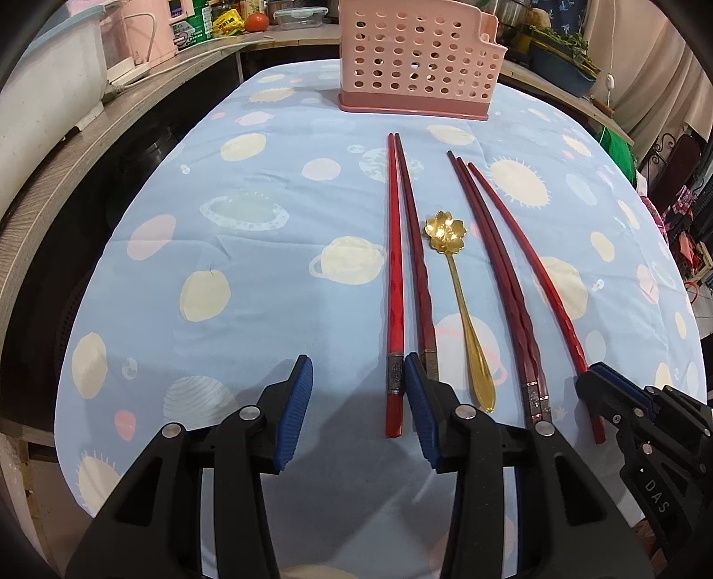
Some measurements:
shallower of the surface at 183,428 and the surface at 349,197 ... the surface at 183,428
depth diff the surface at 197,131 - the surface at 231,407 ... 12.5cm
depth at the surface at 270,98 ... 27.5cm
